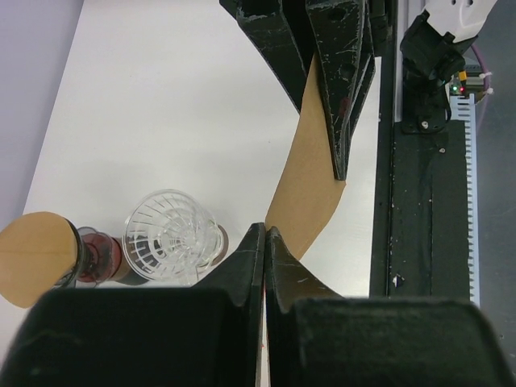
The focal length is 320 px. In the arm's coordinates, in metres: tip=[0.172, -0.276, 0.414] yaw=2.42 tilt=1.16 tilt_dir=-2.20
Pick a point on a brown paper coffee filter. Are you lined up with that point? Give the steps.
Brown paper coffee filter: at (38, 243)
Where the gripper would land if lowered straight down: (315, 270)
Offset right in the image ≈ -0.308 m
Offset up in the image ≈ 0.021 m
Image right, in the arm's axes = (cos(yaw), sin(yaw)) = (cos(2.42), sin(2.42)) = (-0.751, 0.661)
Image up, in the arm's axes = (-sin(yaw), cos(yaw)) = (-0.661, -0.751)
Move = offset right · image right + offset up · image up = -0.308 · (-0.751, 0.661) + 0.021 · (-0.661, -0.751) = (0.217, -0.219) m
Target = tip + move = (0.172, -0.276) + (0.217, -0.219) = (0.389, -0.495) m
Length of the move = √(0.217² + (-0.219)²) = 0.308 m
Lined up (within 0.02 m)? 0.308 ≥ 0.02, so no
